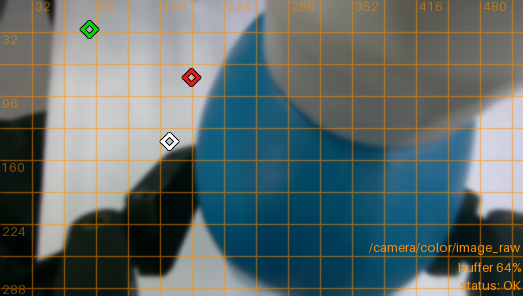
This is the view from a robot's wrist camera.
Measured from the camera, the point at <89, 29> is 26.7 cm away.
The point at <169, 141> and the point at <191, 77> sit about 6.8 cm from each other.
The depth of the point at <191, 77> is 24.9 cm.
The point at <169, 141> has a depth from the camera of 22.0 cm.
